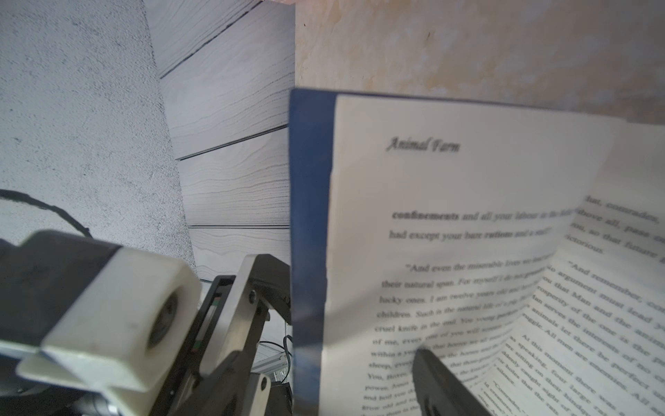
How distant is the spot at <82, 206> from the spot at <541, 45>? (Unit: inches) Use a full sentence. Going straight from the spot at <541, 45> to the spot at <82, 206> covers 24.7 inches.
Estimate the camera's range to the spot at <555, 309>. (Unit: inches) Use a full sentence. Looking through the camera, the spot at <555, 309> is about 4.9 inches away.
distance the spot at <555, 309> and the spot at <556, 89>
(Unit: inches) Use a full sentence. A string stretched from the spot at <555, 309> to the spot at <556, 89> would measure 4.1 inches.
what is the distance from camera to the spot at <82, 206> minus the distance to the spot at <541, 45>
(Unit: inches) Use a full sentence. Seen from the camera, the spot at <82, 206> lies further off than the spot at <541, 45> by about 11.7 inches.
